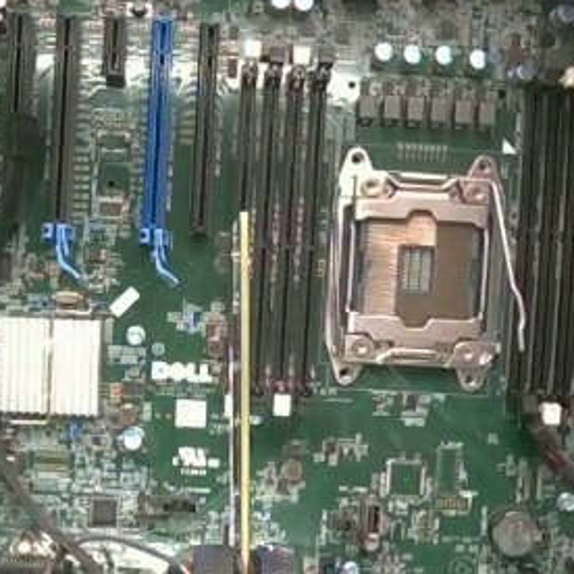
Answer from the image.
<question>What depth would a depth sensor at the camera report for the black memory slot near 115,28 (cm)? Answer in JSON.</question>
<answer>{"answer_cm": 35.6}</answer>
